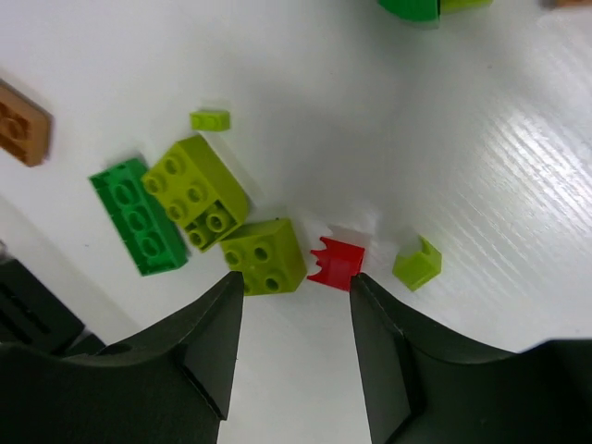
Operator: With columns numbered from the left edge, is the column shift that would bring the green brick near column 153, row 240 to the centre positive or negative?
Options: negative | positive
Robot: positive
Operator: If this photo were rotated 180 degrees, which side of the small red lego near column 339, row 261 would the green brick near column 153, row 240 be on: left or right?
Options: right | left
Robot: right
Operator: In the camera's image, would moving the yellow-green brick near column 202, row 198 straight to the left head it toward the small red lego near column 339, row 261?
Options: no | yes
Robot: no
